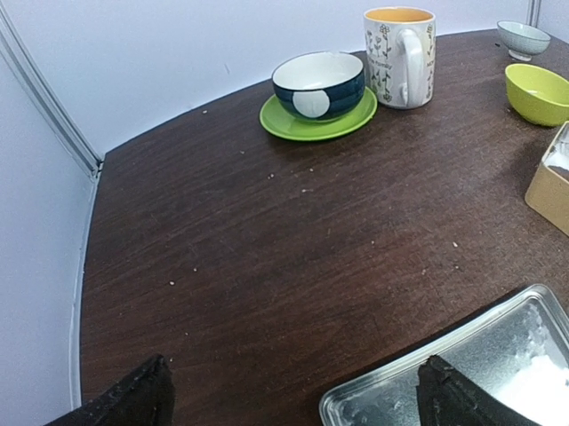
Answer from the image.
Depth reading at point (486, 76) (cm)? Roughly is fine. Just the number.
38

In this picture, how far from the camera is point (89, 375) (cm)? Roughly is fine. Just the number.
21

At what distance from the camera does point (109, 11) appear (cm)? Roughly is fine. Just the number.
33

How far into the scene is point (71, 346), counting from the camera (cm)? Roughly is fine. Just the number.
28

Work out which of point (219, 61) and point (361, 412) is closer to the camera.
point (361, 412)

